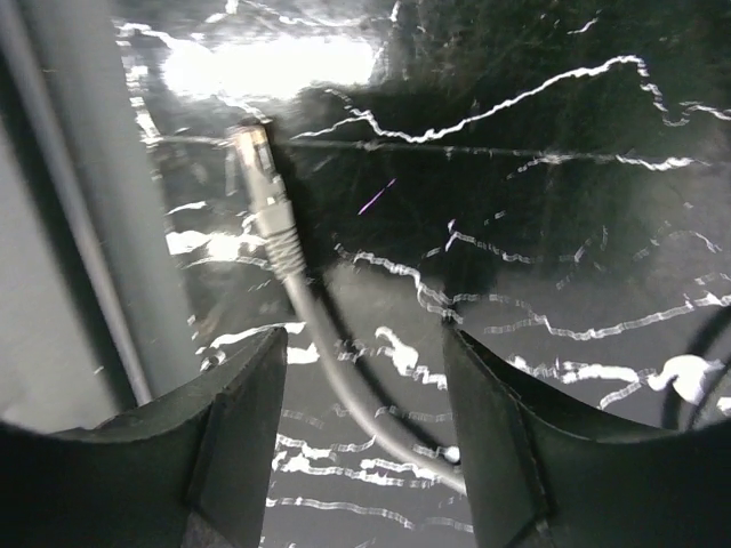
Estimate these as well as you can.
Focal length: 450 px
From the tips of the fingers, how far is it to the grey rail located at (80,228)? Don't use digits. Ten centimetres.
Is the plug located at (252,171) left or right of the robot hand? Left.
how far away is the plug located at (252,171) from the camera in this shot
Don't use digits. Twelve centimetres.
